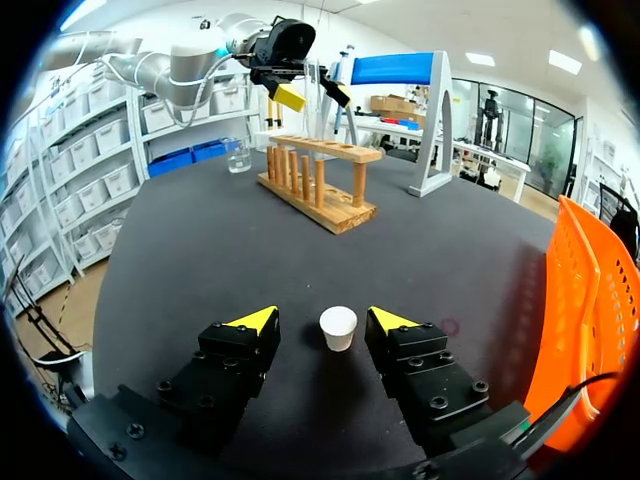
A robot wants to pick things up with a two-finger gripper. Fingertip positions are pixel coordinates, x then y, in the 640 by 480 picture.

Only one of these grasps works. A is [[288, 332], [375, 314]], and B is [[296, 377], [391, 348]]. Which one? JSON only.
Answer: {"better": "A", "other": "slips"}

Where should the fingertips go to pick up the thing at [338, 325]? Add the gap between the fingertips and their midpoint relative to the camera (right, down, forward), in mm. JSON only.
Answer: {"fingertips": [[303, 333], [370, 336]], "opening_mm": 43, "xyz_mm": [8, 65, 123]}

